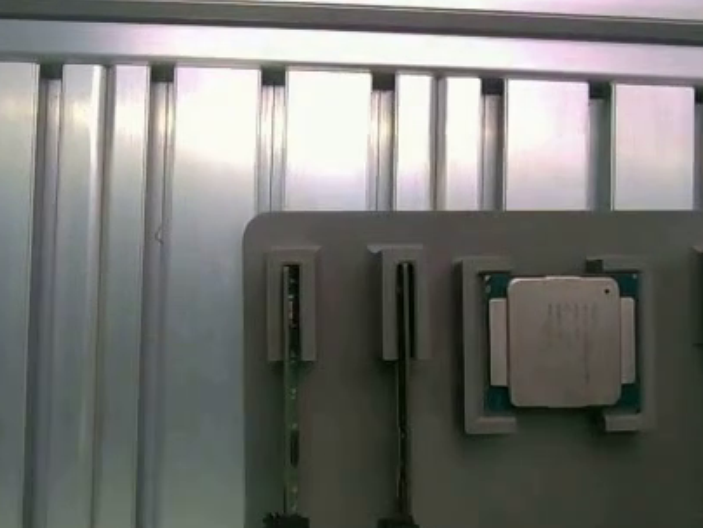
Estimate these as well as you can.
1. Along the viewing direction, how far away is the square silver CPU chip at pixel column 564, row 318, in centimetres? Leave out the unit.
22.5
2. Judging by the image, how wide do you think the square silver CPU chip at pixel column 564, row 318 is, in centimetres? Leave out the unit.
3.7
